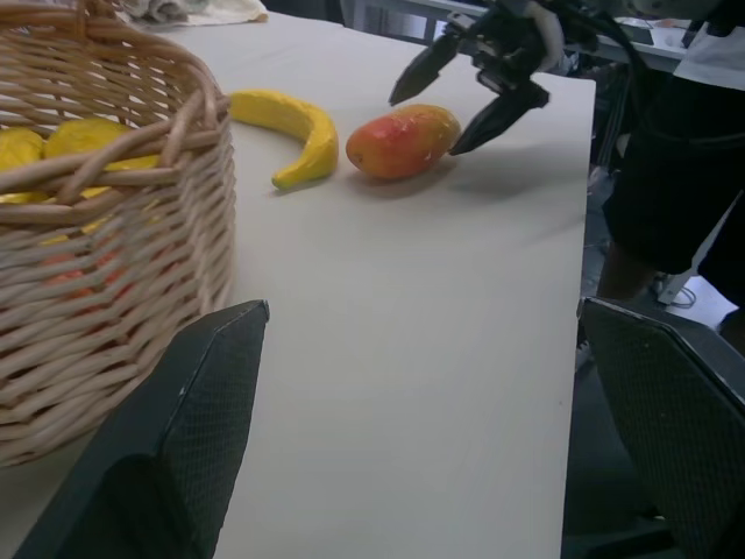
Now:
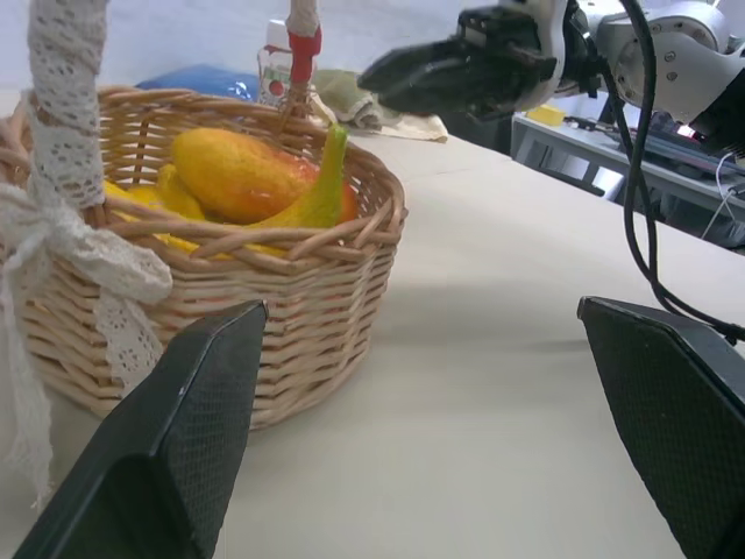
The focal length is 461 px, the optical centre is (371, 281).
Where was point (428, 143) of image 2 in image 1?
[248, 25]
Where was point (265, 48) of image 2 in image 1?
out of view
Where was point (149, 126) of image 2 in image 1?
out of view
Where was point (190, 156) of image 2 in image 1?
out of view
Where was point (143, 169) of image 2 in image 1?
out of view
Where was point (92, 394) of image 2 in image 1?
out of view
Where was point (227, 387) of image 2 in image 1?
on the gripper
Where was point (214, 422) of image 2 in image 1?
on the gripper
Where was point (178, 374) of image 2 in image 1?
on the gripper
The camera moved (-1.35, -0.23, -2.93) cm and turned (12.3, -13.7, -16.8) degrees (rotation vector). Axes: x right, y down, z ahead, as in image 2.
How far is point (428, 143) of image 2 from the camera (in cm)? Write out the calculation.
Same point in image 1: (248, 25)
Lens distortion: small
Without the rotation = (248, 25) rotated by (-12.3, 13.7, 16.8) degrees = (422, 138)
Shift in x = 422 - 428 = -6 px, too small to triangulate
Depth by eye ≈ 77.0 cm
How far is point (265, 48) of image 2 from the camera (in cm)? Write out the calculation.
Same point in image 1: out of view, so can't triangulate
Depth by eye ≈ 54.2 cm
